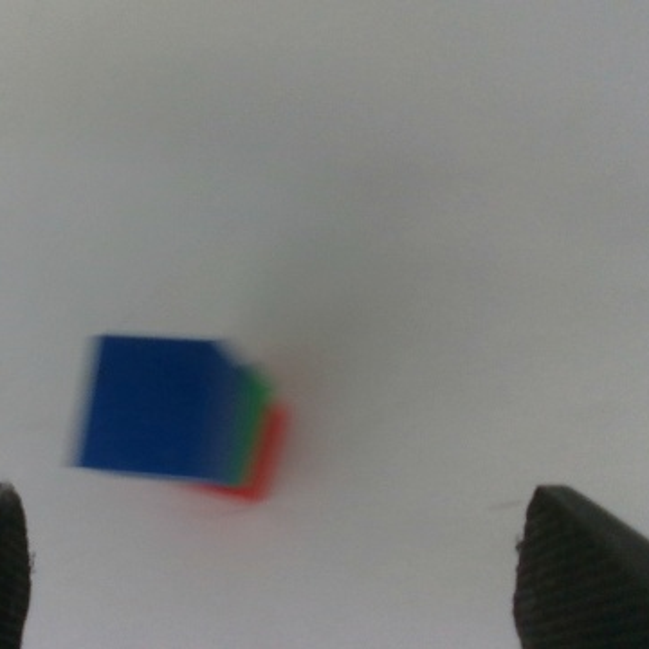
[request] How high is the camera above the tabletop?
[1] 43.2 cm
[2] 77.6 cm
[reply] [1] 43.2 cm
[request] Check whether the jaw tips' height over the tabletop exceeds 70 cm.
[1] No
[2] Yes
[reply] [1] No
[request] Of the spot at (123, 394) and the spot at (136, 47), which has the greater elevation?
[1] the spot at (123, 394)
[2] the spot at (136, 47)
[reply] [1] the spot at (123, 394)
